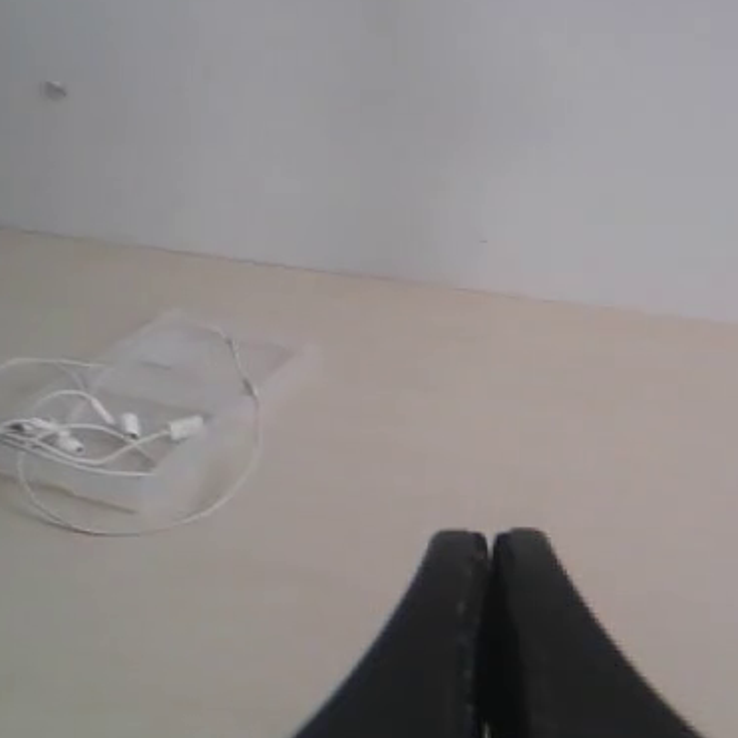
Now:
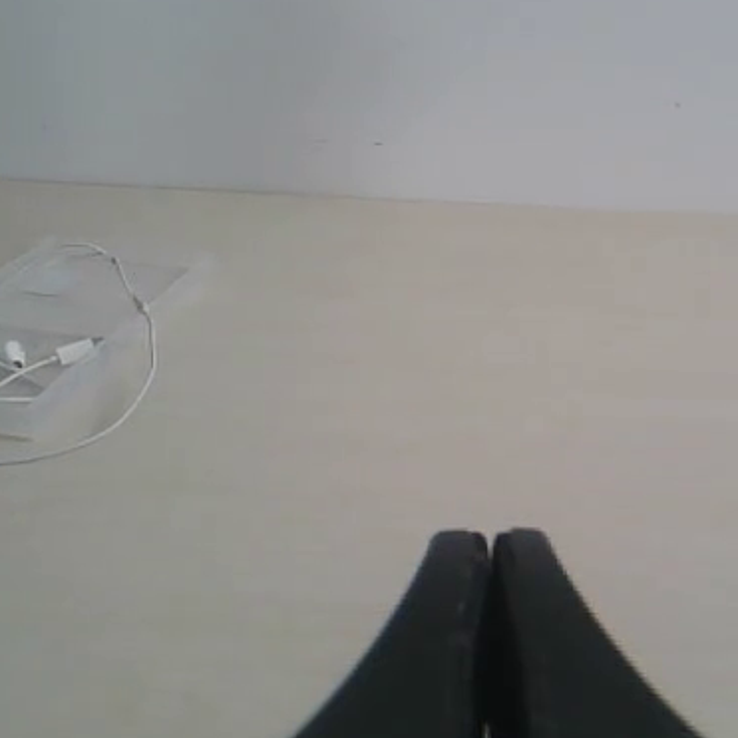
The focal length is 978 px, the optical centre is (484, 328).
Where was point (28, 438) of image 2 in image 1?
[138, 512]
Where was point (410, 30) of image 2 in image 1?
[524, 140]
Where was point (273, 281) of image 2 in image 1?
[374, 371]
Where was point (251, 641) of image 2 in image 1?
out of view
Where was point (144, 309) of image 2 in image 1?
[253, 391]
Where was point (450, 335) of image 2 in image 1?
[540, 442]
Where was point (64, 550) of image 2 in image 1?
[162, 630]
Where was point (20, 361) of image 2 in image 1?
[135, 433]
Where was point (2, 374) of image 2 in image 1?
[118, 445]
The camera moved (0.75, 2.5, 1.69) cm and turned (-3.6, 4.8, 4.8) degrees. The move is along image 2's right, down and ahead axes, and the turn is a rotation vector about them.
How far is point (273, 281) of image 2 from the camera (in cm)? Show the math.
Match in image 1: (374, 371)
Lens distortion: small
Corrected for the turn = (374, 371) rotated by (3.6, -4.8, -4.8) degrees = (292, 322)
Parallax in y = 322 − 281 = 41 px
Pixels from centre = 322 − 328 = -6 px
Depth = (focal length × move down − pixels from centre × move ahead) ÷ parallax = (978 × 2.5 − (-6) × 1.69) ÷ 41 = (2445 − (-10.14)) ÷ 41 = 2455.14 ÷ 41 = 59.9 cm
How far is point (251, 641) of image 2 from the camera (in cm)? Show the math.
Match in image 1: out of view, so can't triangulate
Depth ≈ 36.0 cm
